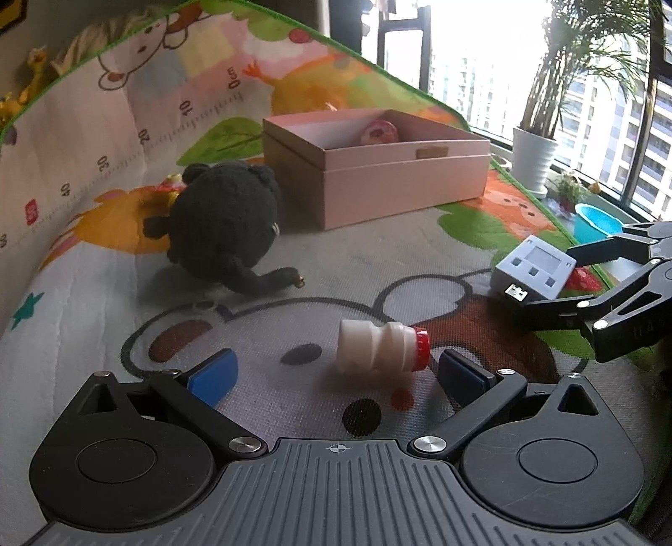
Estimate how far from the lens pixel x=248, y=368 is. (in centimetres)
15.4 cm
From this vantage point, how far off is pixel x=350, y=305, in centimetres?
19.2 cm
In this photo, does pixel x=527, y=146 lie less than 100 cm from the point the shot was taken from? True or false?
False
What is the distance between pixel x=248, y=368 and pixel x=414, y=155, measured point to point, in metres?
0.216 m
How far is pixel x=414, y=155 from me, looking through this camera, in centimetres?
25.5 cm
